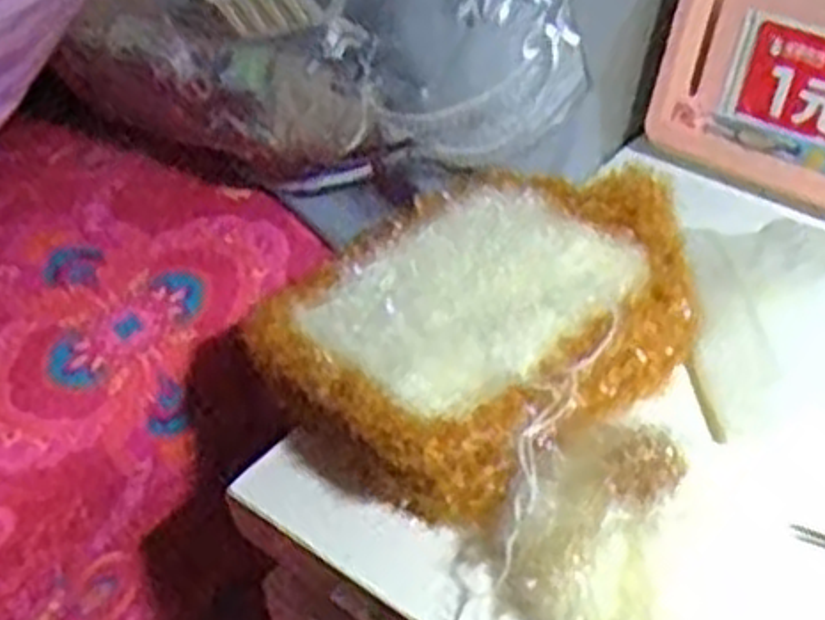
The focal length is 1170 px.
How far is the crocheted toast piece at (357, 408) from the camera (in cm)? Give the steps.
Opposite edges: (297, 420), (670, 186)
Actual size ≈ 15.8 cm
Apparent size = sqrt((670 - 297)^2 + (420 - 186)^2) = 440 px
Depth = focal length * actual size / apparent size = 1170 * 15.8 / 440 = 42.0 cm
